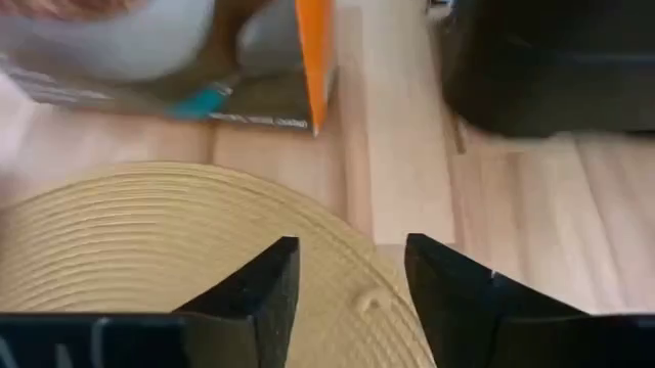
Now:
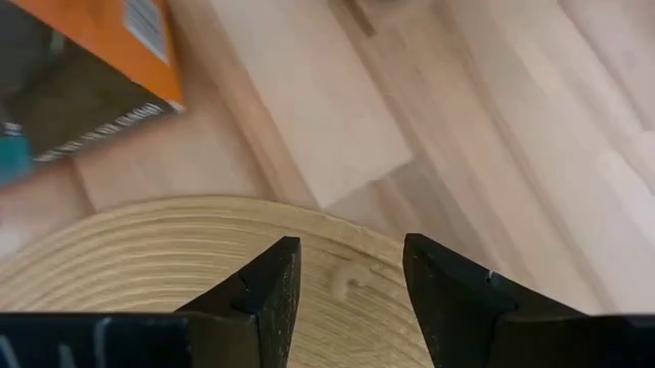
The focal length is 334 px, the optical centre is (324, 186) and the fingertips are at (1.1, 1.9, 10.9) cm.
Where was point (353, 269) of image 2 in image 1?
[379, 294]
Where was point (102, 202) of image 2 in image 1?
[222, 161]
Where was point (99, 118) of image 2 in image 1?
[270, 110]
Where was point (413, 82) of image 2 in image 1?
[476, 195]
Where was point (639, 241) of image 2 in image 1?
out of view
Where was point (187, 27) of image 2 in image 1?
[342, 90]
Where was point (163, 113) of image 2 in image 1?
[304, 130]
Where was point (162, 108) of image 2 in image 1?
[307, 127]
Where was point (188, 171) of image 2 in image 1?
[294, 172]
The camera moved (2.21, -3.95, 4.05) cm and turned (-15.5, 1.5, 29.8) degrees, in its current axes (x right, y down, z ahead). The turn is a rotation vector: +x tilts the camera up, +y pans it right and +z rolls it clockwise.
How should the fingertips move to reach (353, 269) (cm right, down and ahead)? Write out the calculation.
Same point in image 1: (379, 294)
Lens distortion: small
With the camera's turn undone = (379, 294) rotated by (15.5, -1.5, -29.8) degrees = (391, 167)
Parallax in y = 167 - 269 = -102 px
Pixels from centre = 167 - 186 = -19 px
Depth = (focal length × move down - pixels from centre × move ahead) / parallax = (334 × (-3.95) - (-19) × 4.05) / (-102) = (-1319.3 - (-76.95)) / (-102) = -1242.35 / (-102) = 12.2 cm
Right of the camera = (x - centre x) × depth / focal length = (353 - 324) × 12.2 / 334 = 1.1 cm
Down from the camera = (y - centre y) × depth / focal length = (269 - 186) × 12.2 / 334 = 3.0 cm
From the fingertips = (right, down, depth) - fingertips = (1.1, 3.0, 12.2) - (1.1, 1.9, 10.9) = (0.0, 1.1, 1.3) cm
Between the fingers? maybe
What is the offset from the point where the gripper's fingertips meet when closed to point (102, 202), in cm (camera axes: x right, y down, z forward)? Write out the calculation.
Same point in image 1: (222, 161)
Lens distortion: small
With the camera's turn undone = (222, 161) rotated by (15.5, -1.5, -29.8) degrees = (186, 130)
Parallax in x = 186 - 102 = 84 px
Pixels from centre = 186 - 324 = -138 px
Depth = (focal length × move right - pixels from centre × move ahead) / parallax = (334 × 2.21 - (-138) × 4.05) / 84 = (738.14 - (-558.9)) / 84 = 1297.04 / 84 = 15.4 cm
Right of the camera = (x - centre x) × depth / focal length = (102 - 324) × 15.4 / 334 = -10.2 cm
Down from the camera = (y - centre y) × depth / focal length = (202 - 186) × 15.4 / 334 = 0.7 cm
From the fingertips = (right, down, depth) - fingertips = (-10.2, 0.7, 15.4) - (1.1, 1.9, 10.9) = (-11.3, -1.2, 4.5) cm
Between the fingers? no
